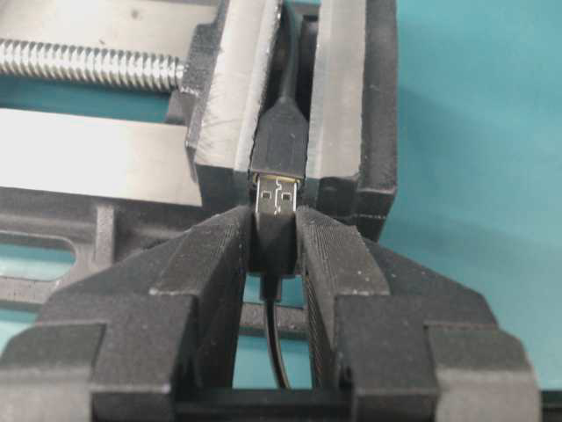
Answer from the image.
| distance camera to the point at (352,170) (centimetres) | 15 |
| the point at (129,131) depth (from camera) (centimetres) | 17 |
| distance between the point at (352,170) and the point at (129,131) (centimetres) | 7 |
